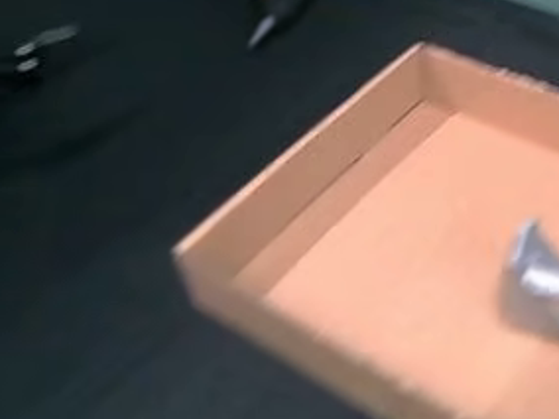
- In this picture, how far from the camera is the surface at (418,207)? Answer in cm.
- 41.6 cm from the camera.
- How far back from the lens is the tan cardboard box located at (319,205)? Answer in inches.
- Looks like 16.8 in.
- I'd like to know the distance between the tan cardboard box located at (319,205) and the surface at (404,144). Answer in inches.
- About 2.7 in, straight-line.
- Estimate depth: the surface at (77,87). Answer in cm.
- 54.1 cm from the camera.
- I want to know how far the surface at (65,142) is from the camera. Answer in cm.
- Depth: 49.9 cm.
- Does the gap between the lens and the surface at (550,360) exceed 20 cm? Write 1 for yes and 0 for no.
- 1
